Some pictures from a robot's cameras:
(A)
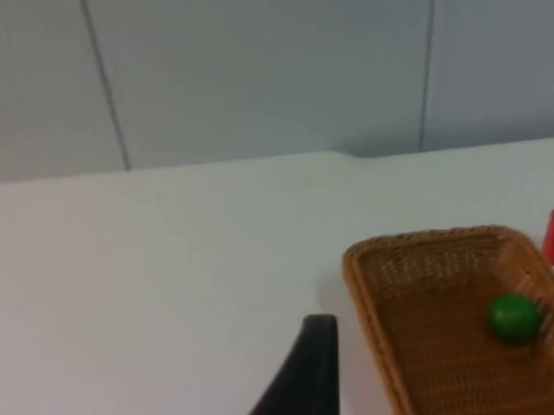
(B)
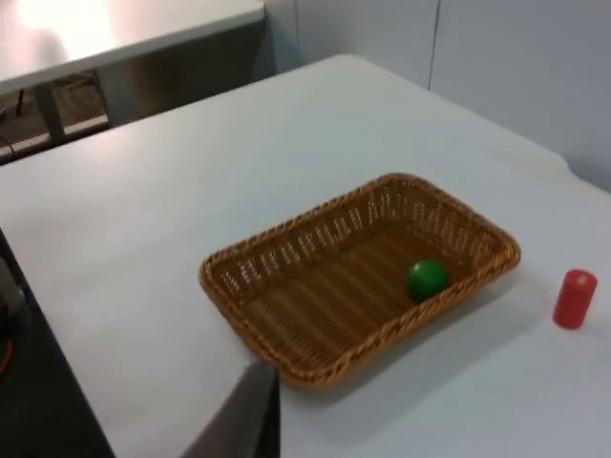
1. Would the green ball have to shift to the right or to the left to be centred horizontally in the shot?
Left.
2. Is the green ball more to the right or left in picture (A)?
Right.
